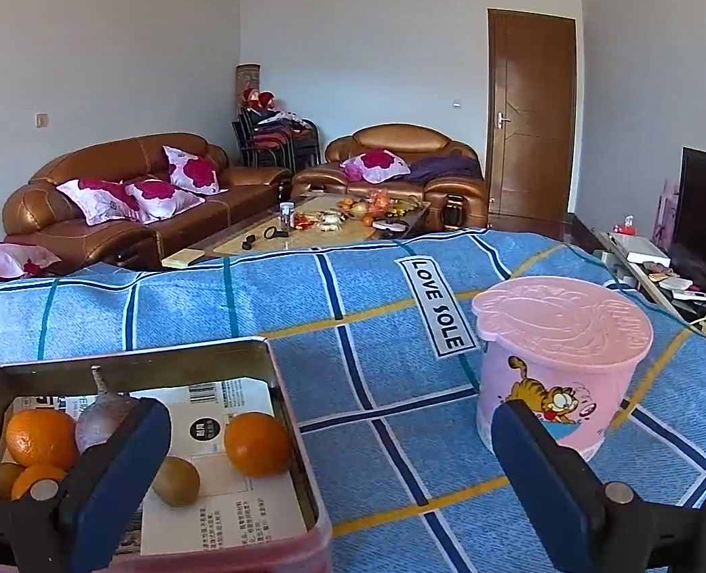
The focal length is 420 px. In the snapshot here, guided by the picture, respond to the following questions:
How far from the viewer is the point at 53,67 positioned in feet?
6.295

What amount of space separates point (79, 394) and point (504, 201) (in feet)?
13.860

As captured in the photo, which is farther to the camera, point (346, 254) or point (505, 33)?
point (505, 33)

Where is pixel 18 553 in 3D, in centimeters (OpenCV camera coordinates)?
(-5.5, 4.5, 4.1)

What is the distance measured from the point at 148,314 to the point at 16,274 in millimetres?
1201

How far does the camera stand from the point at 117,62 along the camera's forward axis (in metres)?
2.446

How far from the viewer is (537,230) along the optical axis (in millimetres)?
3633

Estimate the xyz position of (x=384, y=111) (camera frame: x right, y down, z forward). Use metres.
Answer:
(0.331, -1.730, 3.878)

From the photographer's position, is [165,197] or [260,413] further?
[165,197]

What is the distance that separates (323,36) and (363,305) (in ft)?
14.058

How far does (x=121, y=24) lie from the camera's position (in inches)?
92.92

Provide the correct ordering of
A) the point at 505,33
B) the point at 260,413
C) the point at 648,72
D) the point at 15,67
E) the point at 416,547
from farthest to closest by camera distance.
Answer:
1. the point at 505,33
2. the point at 648,72
3. the point at 15,67
4. the point at 260,413
5. the point at 416,547

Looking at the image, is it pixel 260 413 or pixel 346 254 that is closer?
pixel 260 413

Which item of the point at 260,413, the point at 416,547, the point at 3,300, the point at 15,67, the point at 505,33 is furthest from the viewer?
the point at 505,33

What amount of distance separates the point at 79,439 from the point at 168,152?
304.9 cm

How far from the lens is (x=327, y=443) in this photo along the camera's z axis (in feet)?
0.764

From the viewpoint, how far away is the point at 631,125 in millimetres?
2493

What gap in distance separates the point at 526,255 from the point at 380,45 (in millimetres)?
4063

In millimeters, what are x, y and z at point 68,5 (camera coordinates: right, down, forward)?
(-1901, -1934, 1851)

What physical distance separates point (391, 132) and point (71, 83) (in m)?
2.712

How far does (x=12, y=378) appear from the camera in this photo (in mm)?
206

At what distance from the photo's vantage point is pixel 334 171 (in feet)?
10.863

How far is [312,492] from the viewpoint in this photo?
14.4 centimetres
